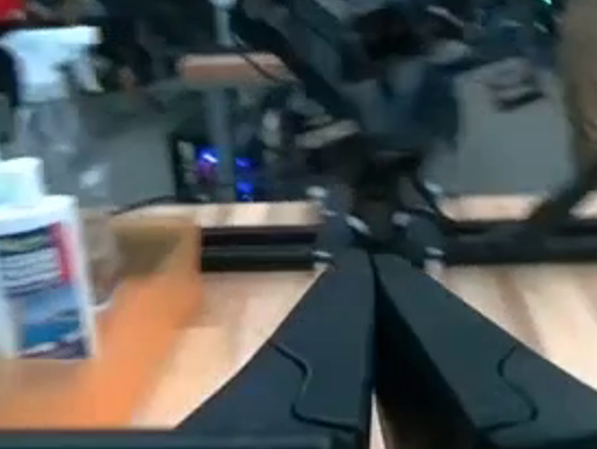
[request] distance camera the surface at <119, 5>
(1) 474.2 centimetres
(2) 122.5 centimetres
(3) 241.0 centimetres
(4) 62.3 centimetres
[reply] (1) 474.2 centimetres
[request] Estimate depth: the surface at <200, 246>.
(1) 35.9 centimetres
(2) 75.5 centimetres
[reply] (2) 75.5 centimetres
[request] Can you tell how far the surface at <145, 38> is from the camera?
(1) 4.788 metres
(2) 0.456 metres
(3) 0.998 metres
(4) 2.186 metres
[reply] (1) 4.788 metres
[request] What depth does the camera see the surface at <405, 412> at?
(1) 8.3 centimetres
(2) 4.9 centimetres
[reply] (1) 8.3 centimetres
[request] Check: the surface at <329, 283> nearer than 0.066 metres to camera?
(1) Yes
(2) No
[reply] (2) No
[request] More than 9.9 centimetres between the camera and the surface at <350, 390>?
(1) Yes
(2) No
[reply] (2) No
